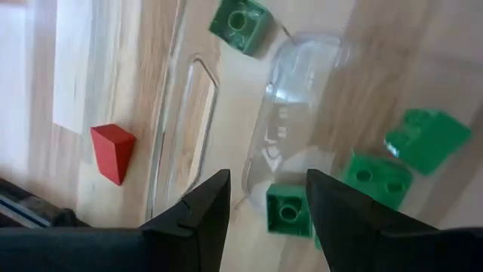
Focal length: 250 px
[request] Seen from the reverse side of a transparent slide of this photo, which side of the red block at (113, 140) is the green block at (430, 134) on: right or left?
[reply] Left.
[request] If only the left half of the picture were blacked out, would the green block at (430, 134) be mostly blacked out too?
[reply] No.
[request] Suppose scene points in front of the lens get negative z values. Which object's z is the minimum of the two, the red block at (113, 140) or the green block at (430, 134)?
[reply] The red block.
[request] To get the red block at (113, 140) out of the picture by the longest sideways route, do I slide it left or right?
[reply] Right.
